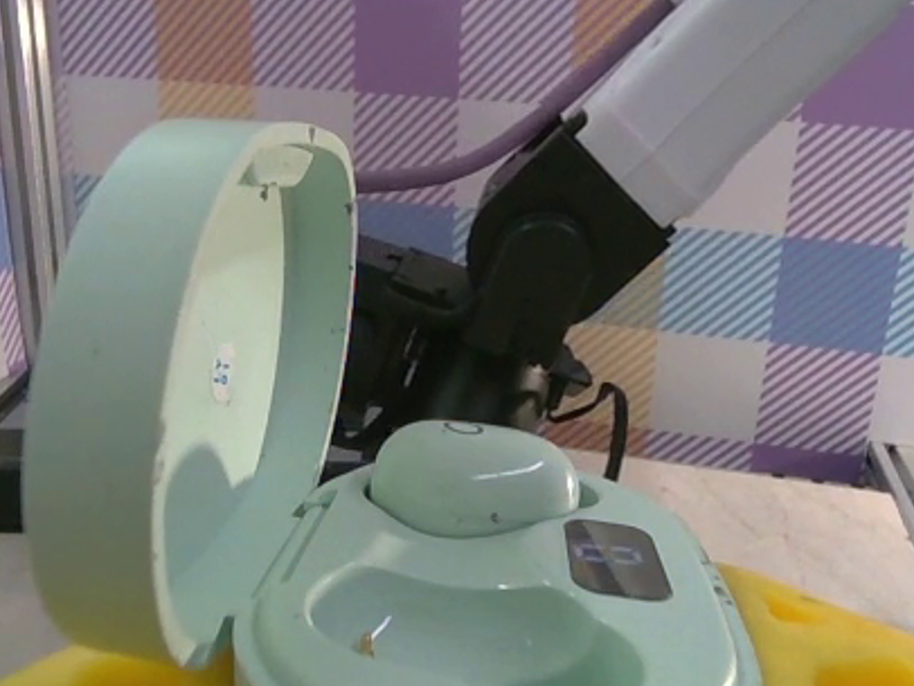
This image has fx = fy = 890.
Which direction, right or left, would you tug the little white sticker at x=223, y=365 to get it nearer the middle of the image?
right
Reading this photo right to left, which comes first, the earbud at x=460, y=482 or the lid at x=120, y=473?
the earbud
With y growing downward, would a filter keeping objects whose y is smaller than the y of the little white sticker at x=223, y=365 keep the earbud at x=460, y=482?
no
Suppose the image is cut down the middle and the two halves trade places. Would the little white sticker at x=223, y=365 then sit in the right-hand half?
yes
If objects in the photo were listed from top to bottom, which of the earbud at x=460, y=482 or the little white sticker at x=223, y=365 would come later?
the earbud
